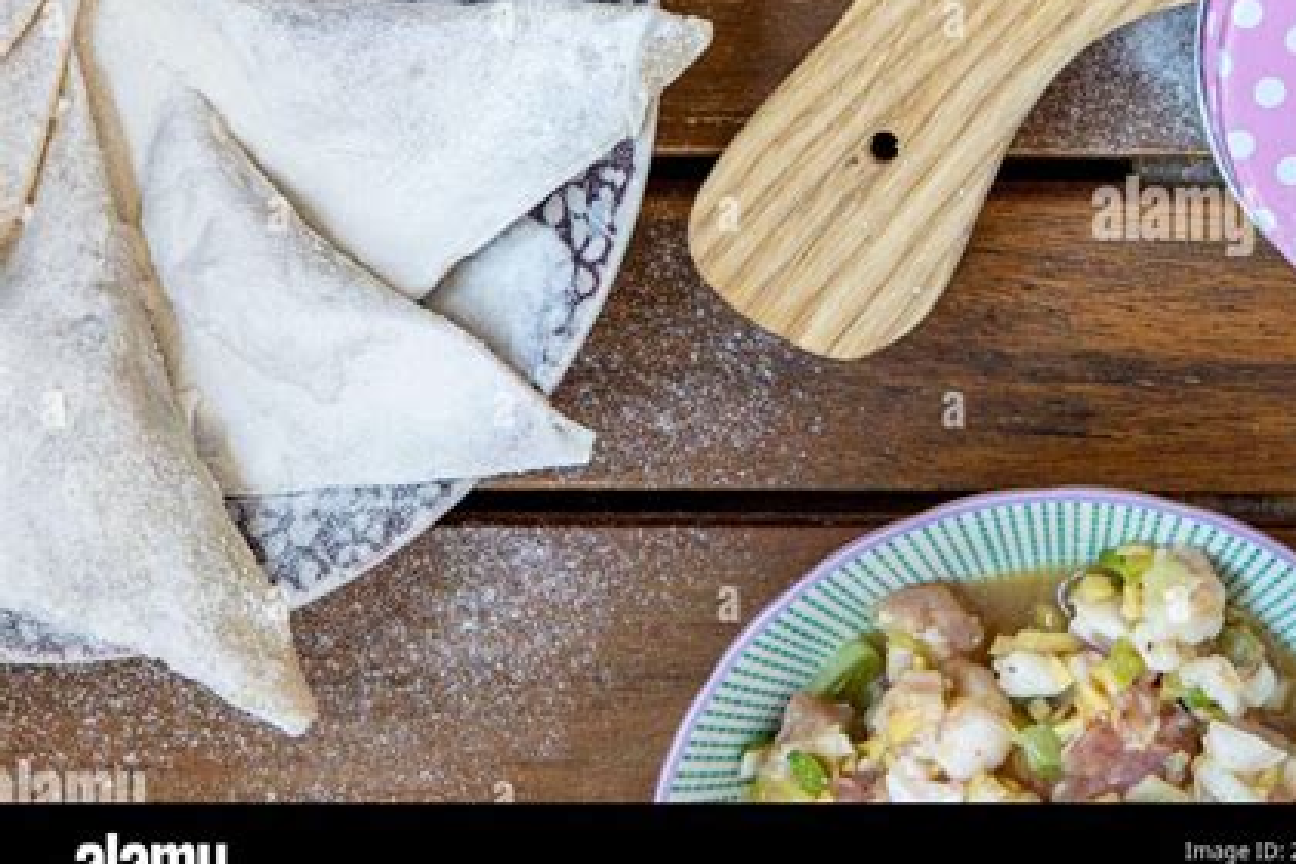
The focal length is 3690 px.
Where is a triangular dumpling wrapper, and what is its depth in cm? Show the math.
Location: (381, 97)
Edge pixels: (91, 60), (640, 128)
Size in pixels = √((640 − 91)² + (128 − 60)²) = 553 px
Actual size ≈ 12.0 cm
Distance from the camera = focal length × actual size / size in pixels = 3690 × 12.0 / 553 = 80.1 cm
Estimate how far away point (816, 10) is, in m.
0.84
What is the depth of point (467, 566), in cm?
84.9
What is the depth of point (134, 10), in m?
0.80
